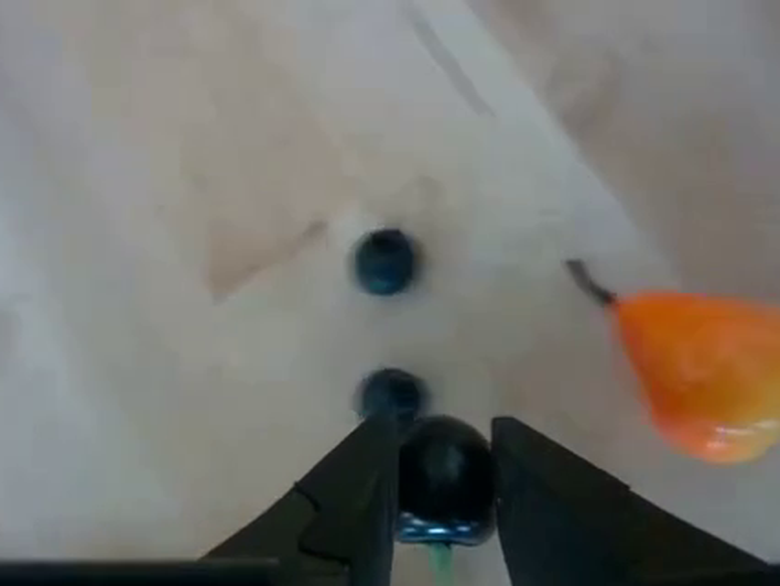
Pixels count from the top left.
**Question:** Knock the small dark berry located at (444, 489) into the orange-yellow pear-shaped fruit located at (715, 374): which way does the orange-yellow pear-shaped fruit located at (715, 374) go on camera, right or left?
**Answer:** right

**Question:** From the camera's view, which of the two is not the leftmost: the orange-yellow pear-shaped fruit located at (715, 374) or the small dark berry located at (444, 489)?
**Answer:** the orange-yellow pear-shaped fruit

